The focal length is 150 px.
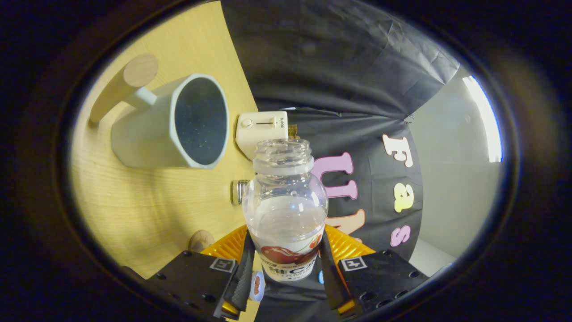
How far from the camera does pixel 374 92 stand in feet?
2.806

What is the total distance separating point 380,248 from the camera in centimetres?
72.9

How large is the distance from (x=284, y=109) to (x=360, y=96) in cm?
63.8

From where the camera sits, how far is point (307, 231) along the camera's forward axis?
3.51 inches

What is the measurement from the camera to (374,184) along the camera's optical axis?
2.926 feet

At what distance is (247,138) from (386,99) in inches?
46.99

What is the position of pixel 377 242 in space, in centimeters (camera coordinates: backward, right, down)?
(-74.4, 60.4, 59.8)

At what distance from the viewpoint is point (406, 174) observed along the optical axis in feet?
3.086

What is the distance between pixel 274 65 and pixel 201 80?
85.9cm

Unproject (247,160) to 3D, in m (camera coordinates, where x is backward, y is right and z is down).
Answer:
(-0.574, -0.170, -0.028)

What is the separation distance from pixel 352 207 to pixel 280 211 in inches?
34.49

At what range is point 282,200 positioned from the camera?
0.090 metres

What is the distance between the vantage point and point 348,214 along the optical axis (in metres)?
0.809

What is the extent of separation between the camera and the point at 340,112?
1.134 meters

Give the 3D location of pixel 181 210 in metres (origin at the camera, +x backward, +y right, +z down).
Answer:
(-0.190, -0.186, 0.087)

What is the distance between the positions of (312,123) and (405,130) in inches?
41.04

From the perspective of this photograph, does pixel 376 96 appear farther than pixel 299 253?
Yes

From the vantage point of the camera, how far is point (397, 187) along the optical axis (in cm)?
89.3

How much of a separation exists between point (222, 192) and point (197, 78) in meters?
0.336

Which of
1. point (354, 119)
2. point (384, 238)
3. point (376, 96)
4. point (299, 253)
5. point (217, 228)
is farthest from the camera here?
point (354, 119)

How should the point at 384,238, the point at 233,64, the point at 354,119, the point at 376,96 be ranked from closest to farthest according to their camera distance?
the point at 233,64 → the point at 384,238 → the point at 376,96 → the point at 354,119

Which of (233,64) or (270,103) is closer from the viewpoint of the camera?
(233,64)
